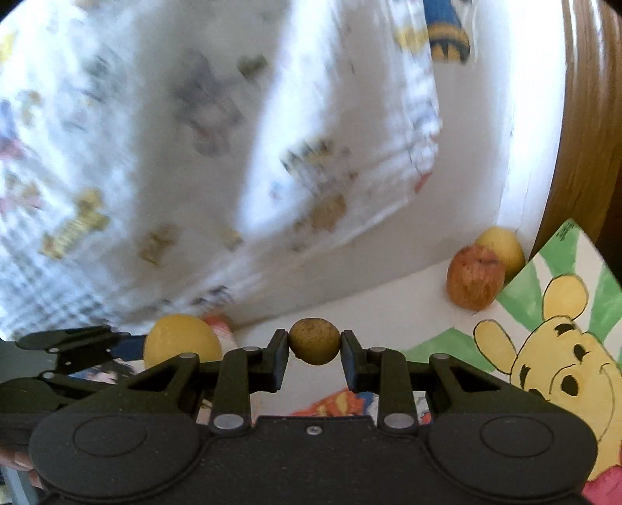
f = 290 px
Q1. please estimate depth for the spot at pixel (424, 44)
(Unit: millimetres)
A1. The spot at pixel (424, 44) sits about 152 mm away.

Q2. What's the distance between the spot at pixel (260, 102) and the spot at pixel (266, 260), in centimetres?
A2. 11.4 cm

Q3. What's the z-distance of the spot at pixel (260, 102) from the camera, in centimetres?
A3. That's 16.0 cm.

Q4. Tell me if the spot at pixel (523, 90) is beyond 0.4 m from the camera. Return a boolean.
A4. false

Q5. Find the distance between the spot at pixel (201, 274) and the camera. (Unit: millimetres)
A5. Roughly 215 mm from the viewpoint.

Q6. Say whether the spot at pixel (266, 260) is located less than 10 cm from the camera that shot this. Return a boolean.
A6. false

